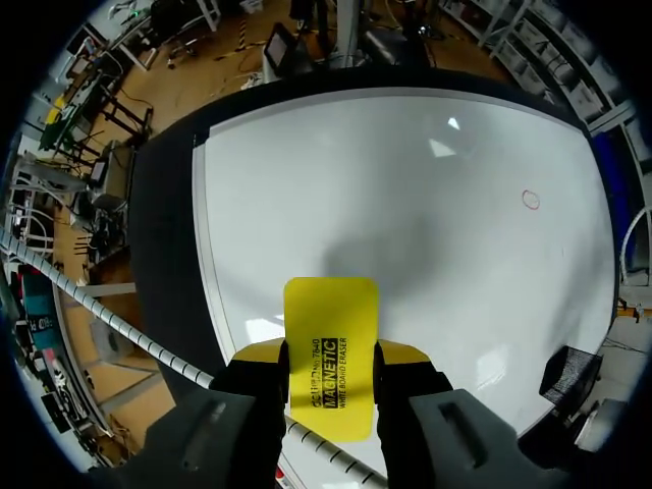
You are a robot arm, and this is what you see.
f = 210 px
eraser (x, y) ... (331, 341)
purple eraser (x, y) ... can't see any purple eraser
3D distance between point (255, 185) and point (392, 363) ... 0.179 m
